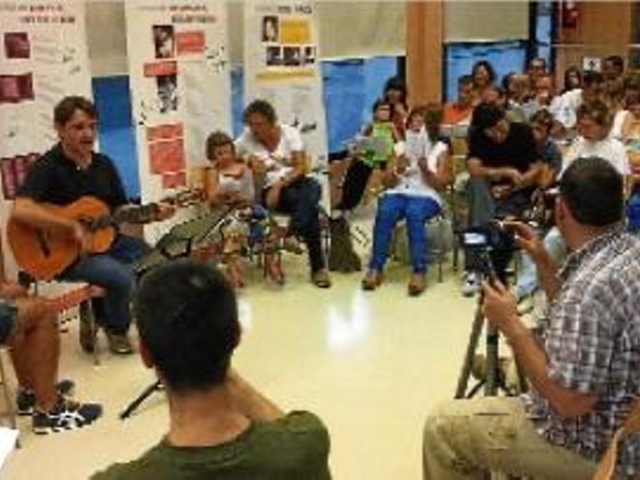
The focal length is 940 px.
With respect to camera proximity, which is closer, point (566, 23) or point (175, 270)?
point (175, 270)

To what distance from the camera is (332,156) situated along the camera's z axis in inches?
299

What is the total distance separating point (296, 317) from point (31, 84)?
185 cm

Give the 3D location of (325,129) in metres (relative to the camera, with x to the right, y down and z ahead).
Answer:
(0.04, -0.79, 6.70)

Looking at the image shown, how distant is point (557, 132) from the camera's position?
6.69m

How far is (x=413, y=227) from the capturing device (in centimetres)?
572

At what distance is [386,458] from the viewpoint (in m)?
3.58

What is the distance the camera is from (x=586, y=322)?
217 centimetres

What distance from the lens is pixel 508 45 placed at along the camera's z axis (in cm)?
948

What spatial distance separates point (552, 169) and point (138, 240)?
2.55 m

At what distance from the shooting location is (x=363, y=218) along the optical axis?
7313mm

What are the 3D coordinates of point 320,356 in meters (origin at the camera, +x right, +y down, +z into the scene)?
(0.00, 0.57, 4.65)

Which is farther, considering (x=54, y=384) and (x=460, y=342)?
(x=460, y=342)

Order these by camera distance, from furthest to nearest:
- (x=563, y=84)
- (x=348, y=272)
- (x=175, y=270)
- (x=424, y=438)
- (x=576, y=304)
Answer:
1. (x=563, y=84)
2. (x=348, y=272)
3. (x=424, y=438)
4. (x=576, y=304)
5. (x=175, y=270)

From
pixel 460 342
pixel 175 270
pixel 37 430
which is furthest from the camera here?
pixel 460 342

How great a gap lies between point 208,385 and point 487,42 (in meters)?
8.06

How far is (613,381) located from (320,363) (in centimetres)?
244

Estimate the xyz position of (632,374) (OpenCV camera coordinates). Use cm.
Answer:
(75, 32, 223)

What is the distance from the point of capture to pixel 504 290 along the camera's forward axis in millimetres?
2524

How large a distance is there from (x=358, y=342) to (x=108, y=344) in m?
1.28

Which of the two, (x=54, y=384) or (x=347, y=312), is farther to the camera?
(x=347, y=312)

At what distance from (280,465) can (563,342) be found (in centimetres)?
94

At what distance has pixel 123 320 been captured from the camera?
4701 millimetres
